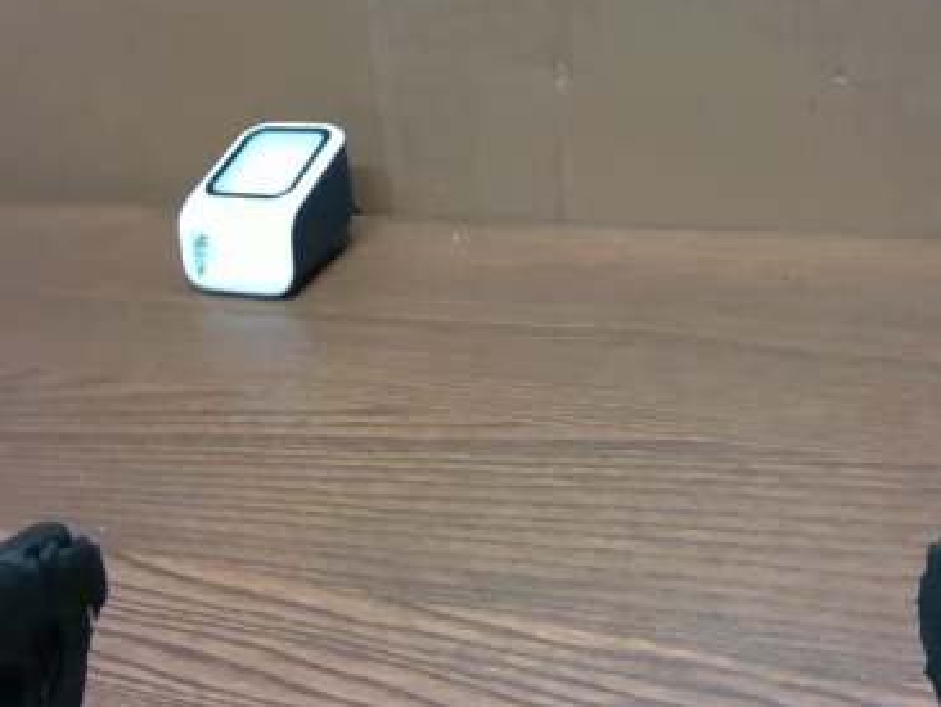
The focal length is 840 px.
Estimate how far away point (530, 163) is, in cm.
64.5
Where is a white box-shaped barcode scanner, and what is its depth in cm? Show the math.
Pixel: (266, 214)
Edges: (183, 210), (353, 210)
Span in pixels = 353 - 183 = 170 px
True span ~ 11.9 cm
Distance from the camera = focal length * true span / span in pixels = 840 * 11.9 / 170 = 58.8 cm
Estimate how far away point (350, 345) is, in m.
0.509
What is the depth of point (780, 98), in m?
0.574
